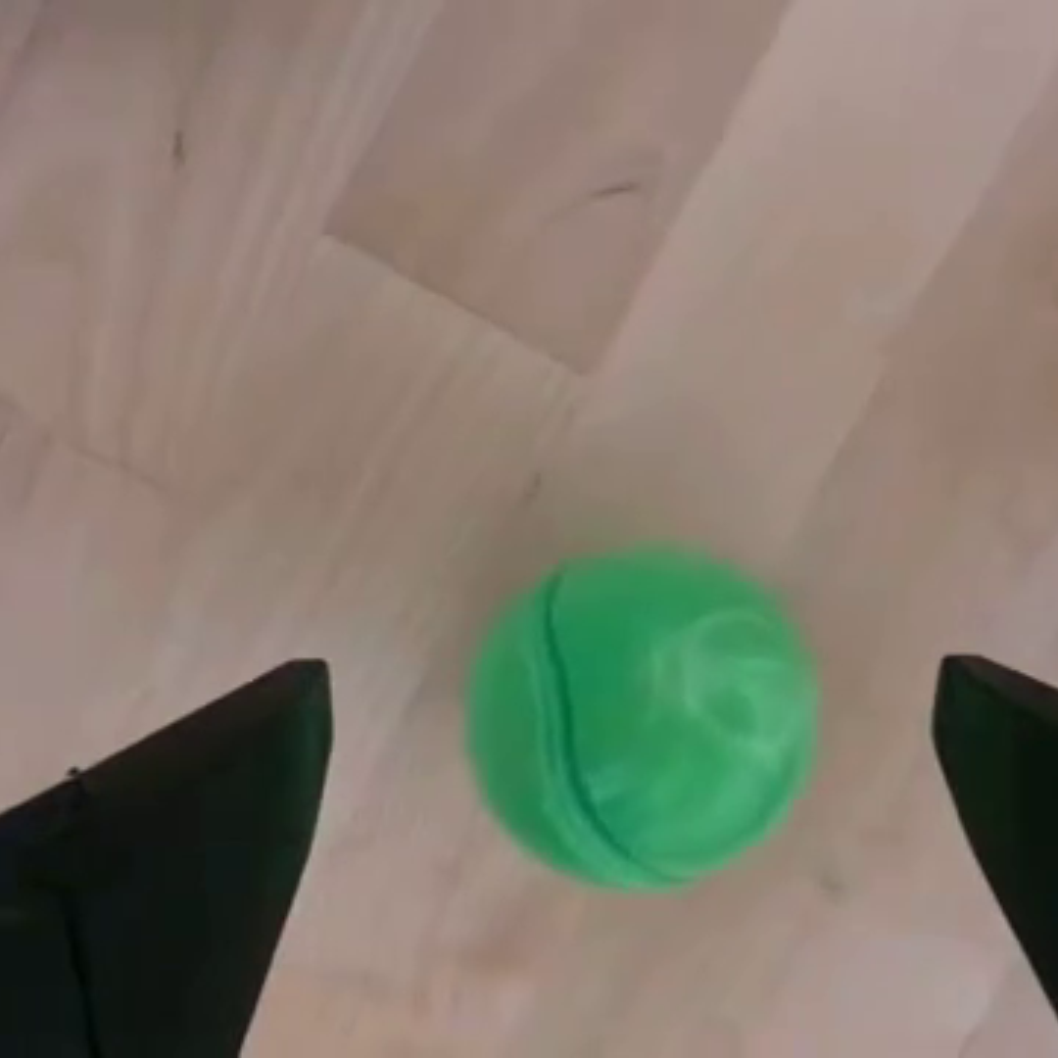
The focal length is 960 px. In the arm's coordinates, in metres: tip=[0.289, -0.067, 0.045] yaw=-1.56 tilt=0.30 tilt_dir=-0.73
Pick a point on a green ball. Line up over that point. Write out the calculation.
Green ball: pixel (642, 677)
Going straight down, the gripper lands at: (606, 670)
Gap right in the image ≈ 0.004 m
Gap up in the image ≈ 0.000 m
Image right, in the arm's axes = (cos(yaw), sin(yaw)) = (cos(-1.56), sin(-1.56)) = (0.011, -1.000)
Image up, in the arm's axes = (-sin(yaw), cos(yaw)) = (1.000, 0.011)
Move = gap right * image right + gap up * image up = 0.004 * (0.011, -1.000) + 0.000 * (1.000, 0.011) = (0.000, -0.004) m
Goal = tip + move = (0.289, -0.067) + (0.000, -0.004) = (0.289, -0.071) m
Length of the move = sqrt(0.000^2 + (-0.004)^2) = 0.004 m
Lined up already (within 0.02 m)? 0.004 < 0.02, so yes
